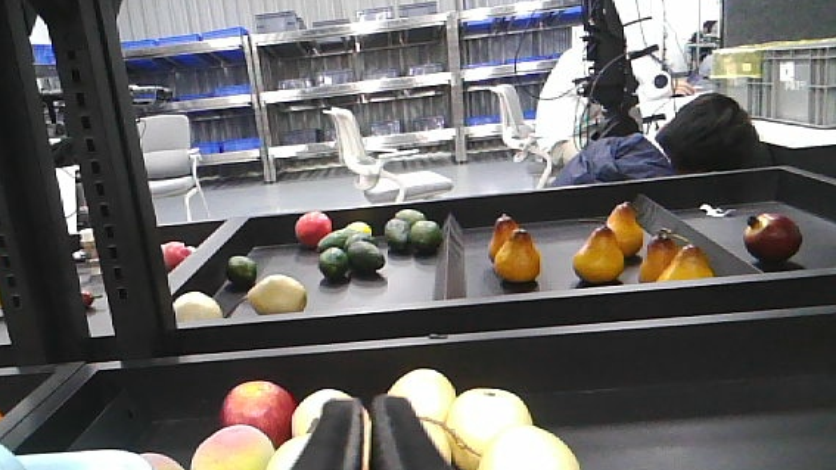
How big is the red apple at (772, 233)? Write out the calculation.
Real size ≈ 7.2 cm
Endpoints: (772, 214), (772, 261)
Size in the image = 261 - 214 = 47 px
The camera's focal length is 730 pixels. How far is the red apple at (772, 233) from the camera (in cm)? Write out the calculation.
Distance from the camera = focal length · real size / size in the image = 730 · 7.2 / 47 = 111.8 cm
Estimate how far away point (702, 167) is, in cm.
166.7
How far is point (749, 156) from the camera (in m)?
1.65
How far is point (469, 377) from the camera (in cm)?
81.8
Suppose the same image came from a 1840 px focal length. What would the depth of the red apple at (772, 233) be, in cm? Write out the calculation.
Distance from the camera = focal length · real size / size in the image = 1840 · 7.2 / 47 = 281.9 cm
